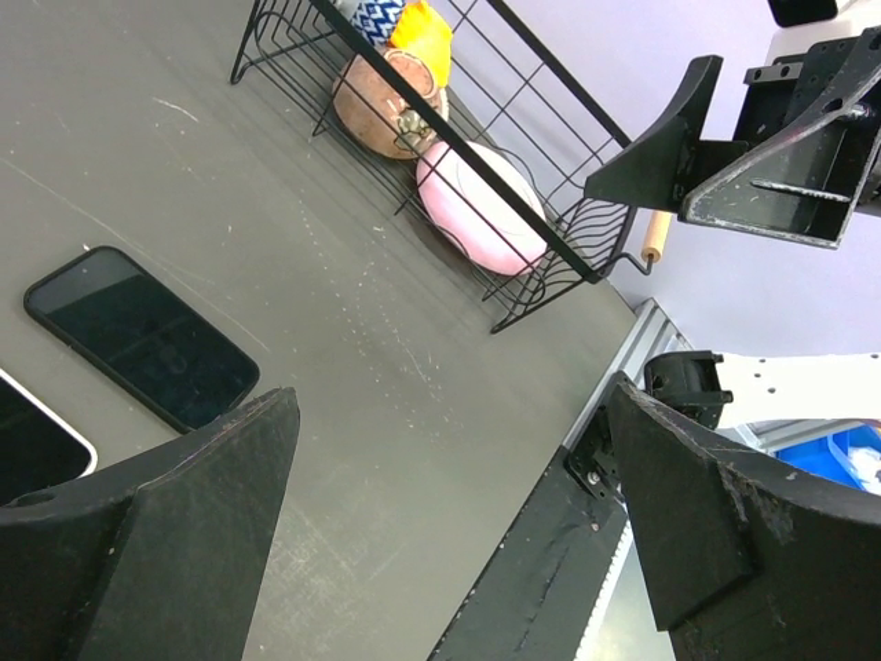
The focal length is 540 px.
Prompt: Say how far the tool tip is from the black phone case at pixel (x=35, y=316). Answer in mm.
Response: 339 mm

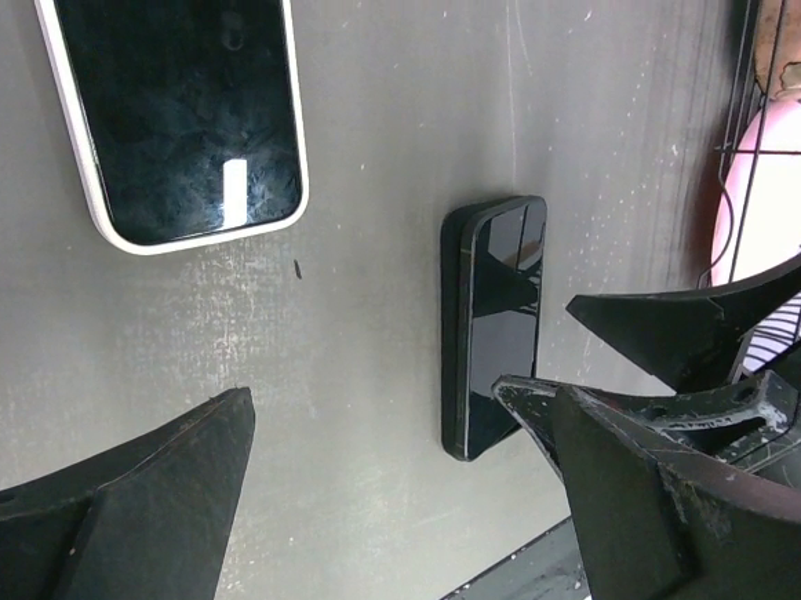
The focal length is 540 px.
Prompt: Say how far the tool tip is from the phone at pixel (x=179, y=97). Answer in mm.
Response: 117 mm

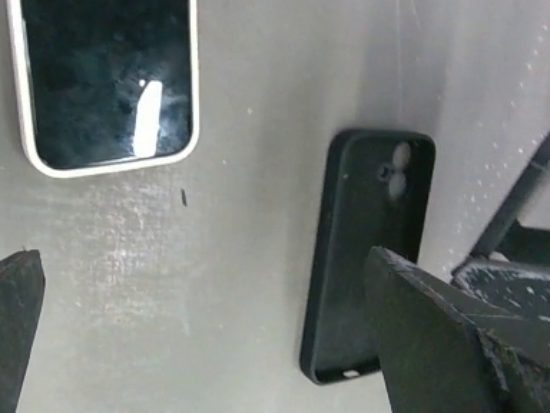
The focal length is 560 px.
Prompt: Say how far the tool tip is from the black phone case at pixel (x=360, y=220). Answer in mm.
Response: 198 mm

